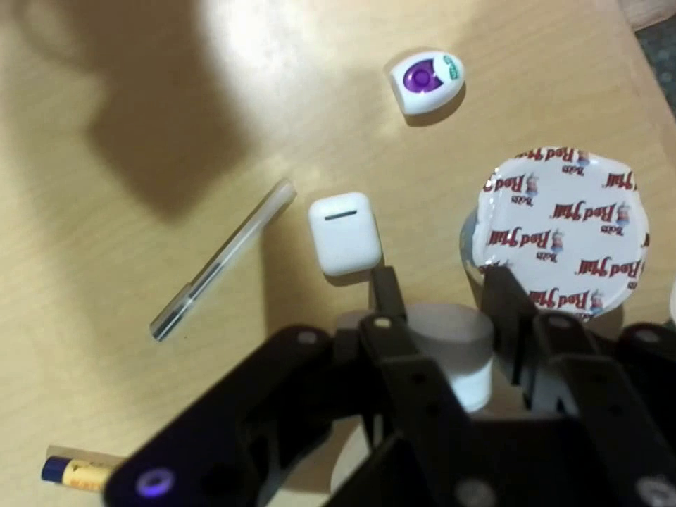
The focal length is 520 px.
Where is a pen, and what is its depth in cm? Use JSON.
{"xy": [221, 261], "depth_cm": 36.3}
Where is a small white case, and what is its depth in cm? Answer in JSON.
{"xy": [346, 234], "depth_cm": 34.2}
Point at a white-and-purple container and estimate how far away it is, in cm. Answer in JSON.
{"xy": [427, 84], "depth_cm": 34.7}
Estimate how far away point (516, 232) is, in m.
0.28
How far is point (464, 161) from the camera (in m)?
0.37
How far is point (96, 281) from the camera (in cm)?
36.7
